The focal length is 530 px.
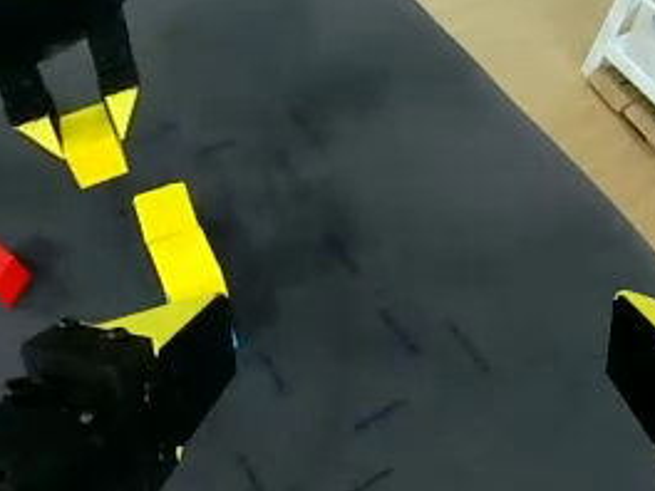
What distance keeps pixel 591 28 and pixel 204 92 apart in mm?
1763

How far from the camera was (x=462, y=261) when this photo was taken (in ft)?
1.209

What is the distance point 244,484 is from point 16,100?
23.8cm

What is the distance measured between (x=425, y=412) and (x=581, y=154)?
4.246 feet

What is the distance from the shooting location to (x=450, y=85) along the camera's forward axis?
17.80 inches

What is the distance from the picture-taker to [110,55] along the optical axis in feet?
0.734

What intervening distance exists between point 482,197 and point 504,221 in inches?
1.05

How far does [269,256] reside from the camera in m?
0.365

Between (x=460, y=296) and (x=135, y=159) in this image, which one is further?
(x=135, y=159)

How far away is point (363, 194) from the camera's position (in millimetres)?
392

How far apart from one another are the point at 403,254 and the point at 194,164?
172mm

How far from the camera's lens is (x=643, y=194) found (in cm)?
129.9

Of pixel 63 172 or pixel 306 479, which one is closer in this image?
pixel 306 479

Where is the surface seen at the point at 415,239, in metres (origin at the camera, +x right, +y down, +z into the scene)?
(0.063, -0.004, 0.377)

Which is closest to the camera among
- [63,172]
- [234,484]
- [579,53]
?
[234,484]

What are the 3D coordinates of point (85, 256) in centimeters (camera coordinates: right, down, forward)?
(-17.6, 1.7, 35.4)

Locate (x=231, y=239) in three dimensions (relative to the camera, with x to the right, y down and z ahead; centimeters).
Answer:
(-6.8, -0.3, 36.9)

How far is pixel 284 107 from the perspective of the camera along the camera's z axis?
0.430 metres

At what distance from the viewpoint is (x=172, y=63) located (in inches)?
17.64

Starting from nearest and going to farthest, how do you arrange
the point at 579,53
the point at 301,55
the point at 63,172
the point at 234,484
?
the point at 234,484, the point at 63,172, the point at 301,55, the point at 579,53

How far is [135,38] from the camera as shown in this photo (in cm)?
46.2

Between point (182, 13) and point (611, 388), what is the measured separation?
1.660 ft

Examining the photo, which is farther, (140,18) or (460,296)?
(140,18)
